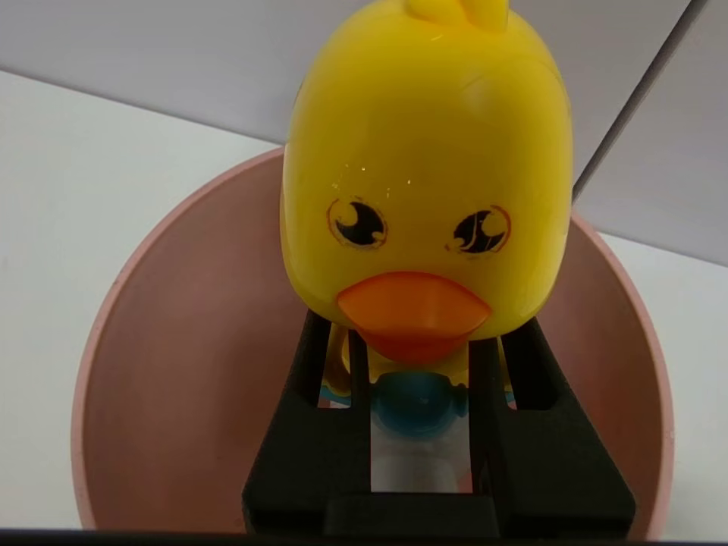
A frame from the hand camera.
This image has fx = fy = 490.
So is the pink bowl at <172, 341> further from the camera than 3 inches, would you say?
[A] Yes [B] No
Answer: [A]
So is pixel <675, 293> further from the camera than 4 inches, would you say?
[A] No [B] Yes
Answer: [B]
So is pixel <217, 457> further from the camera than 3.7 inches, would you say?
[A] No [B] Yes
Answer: [B]
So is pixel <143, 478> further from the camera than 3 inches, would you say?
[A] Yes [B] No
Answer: [A]
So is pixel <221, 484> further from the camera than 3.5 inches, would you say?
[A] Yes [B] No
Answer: [A]
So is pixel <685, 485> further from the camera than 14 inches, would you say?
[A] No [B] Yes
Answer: [A]
